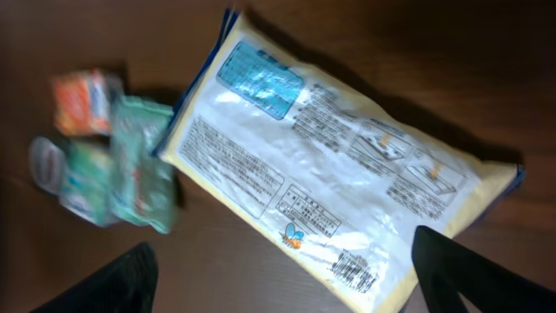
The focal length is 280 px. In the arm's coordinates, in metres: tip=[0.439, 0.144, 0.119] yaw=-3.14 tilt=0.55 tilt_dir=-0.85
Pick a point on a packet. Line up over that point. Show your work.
Packet: at (331, 175)
Spot straight below the gripper: (330, 207)
Offset right in the image ≈ 0.000 m
Offset up in the image ≈ 0.021 m
Image right, in the arm's axes = (cos(yaw), sin(yaw)) = (cos(-3.14), sin(-3.14)) = (-1.000, -0.002)
Image up, in the arm's axes = (-sin(yaw), cos(yaw)) = (0.002, -1.000)
Move = offset right * image right + offset up * image up = 0.000 * (-1.000, -0.002) + 0.021 * (0.002, -1.000) = (0.000, -0.021) m
New position = tip + move = (0.439, 0.144) + (0.000, -0.021) = (0.439, 0.123) m
Length of the move = sqrt(0.000^2 + (-0.021)^2) = 0.021 m
Lined up already (within 0.02 m)? 0.021 >= 0.02, so no
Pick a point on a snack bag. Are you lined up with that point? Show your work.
Snack bag: at (85, 89)
Spot straight below the gripper: (330, 207)
Offset right in the image ≈ -0.234 m
Offset up in the image ≈ 0.092 m
Image right, in the arm's axes = (cos(yaw), sin(yaw)) = (cos(-3.14), sin(-3.14)) = (-1.000, -0.002)
Image up, in the arm's axes = (-sin(yaw), cos(yaw)) = (0.002, -1.000)
Move = offset right * image right + offset up * image up = -0.234 * (-1.000, -0.002) + 0.092 * (0.002, -1.000) = (0.234, -0.092) m
New position = tip + move = (0.439, 0.144) + (0.234, -0.092) = (0.673, 0.052) m
Length of the move = sqrt(0.234^2 + (-0.092)^2) = 0.251 m
Lined up (within 0.02 m)? 0.251 >= 0.02, so no
